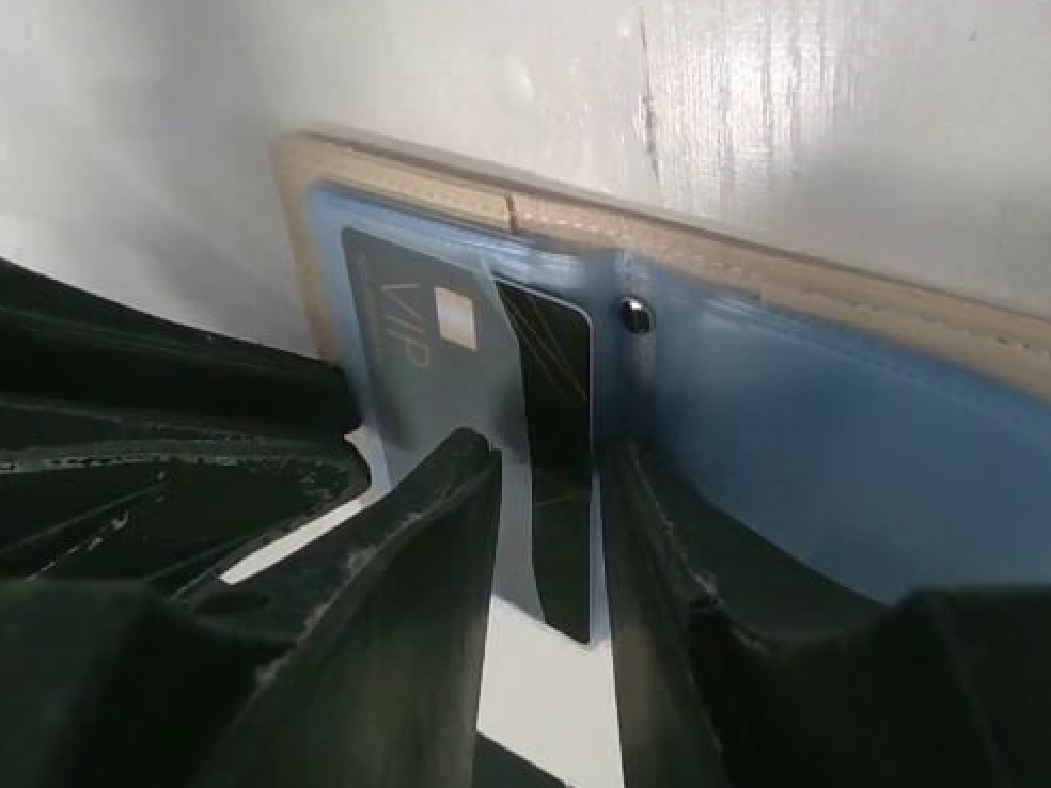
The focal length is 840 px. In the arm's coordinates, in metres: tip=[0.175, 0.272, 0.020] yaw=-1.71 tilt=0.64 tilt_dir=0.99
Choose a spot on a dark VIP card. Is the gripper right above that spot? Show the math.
Dark VIP card: at (449, 368)
Where the gripper would land: (556, 441)
Offset right in the picture: about -0.025 m
Offset up in the picture: about 0.006 m
Picture right, in the arm's axes = (cos(yaw), sin(yaw)) = (cos(-1.71), sin(-1.71)) = (-0.139, -0.990)
Picture up, in the arm's axes = (-sin(yaw), cos(yaw)) = (0.990, -0.139)
Move = offset right * picture right + offset up * picture up = -0.025 * (-0.139, -0.990) + 0.006 * (0.990, -0.139) = (0.009, 0.024) m
Goal = tip + move = (0.175, 0.272) + (0.009, 0.024) = (0.184, 0.296) m
Distance to move = sqrt(0.009^2 + 0.024^2) = 0.026 m
Lined up (within 0.02 m)? 0.026 >= 0.02, so no
